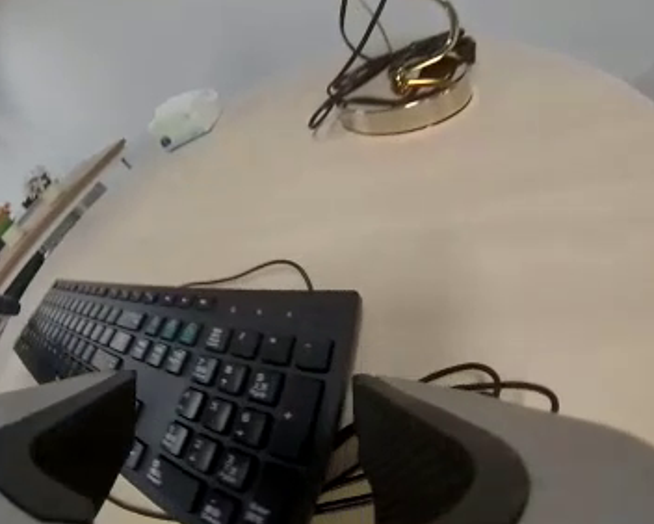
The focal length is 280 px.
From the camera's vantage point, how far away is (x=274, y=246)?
23.5cm

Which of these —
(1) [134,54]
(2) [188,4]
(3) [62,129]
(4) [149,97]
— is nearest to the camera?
(2) [188,4]

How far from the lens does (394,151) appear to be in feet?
0.87

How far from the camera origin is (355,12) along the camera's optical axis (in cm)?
72.6

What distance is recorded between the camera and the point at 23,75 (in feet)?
3.45

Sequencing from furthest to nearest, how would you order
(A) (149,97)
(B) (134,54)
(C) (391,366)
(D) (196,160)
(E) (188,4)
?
(A) (149,97), (B) (134,54), (E) (188,4), (D) (196,160), (C) (391,366)

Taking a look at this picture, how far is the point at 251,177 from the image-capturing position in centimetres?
32.1

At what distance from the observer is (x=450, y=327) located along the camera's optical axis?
0.16 metres

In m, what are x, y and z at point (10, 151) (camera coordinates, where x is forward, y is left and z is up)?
(1.791, 3.667, 1.260)

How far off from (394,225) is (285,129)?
258mm

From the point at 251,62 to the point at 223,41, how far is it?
0.481 ft

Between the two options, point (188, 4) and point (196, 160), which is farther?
point (188, 4)

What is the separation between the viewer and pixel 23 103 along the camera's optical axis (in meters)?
1.31

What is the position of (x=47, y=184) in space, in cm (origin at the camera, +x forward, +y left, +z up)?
(85.6, 128.4, 34.0)

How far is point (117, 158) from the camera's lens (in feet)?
3.54

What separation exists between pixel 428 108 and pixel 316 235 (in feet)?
0.56

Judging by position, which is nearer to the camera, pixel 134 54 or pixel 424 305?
pixel 424 305

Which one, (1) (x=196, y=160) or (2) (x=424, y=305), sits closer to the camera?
(2) (x=424, y=305)

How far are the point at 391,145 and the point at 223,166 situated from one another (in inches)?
9.25

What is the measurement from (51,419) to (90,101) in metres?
2.21

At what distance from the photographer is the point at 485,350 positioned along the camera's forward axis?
0.14 meters

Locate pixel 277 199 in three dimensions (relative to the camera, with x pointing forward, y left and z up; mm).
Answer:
(274, 48, 62)

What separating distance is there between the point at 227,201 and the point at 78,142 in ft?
8.53
